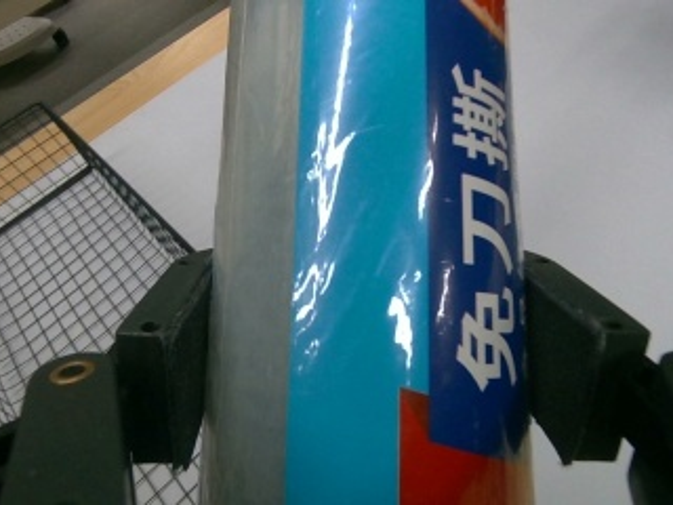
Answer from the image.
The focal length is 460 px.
Input: Pick the farther one: the point at column 76, row 41 or the point at column 26, row 358.
Output: the point at column 76, row 41
Input: Find the depth of the point at column 324, row 203.
Output: 6.5cm
Input: Estimate the camera's range to the point at column 476, row 350.
Output: 6.3cm
Input: Estimate how far from the lens the point at column 45, row 169 is.
Output: 41.7cm
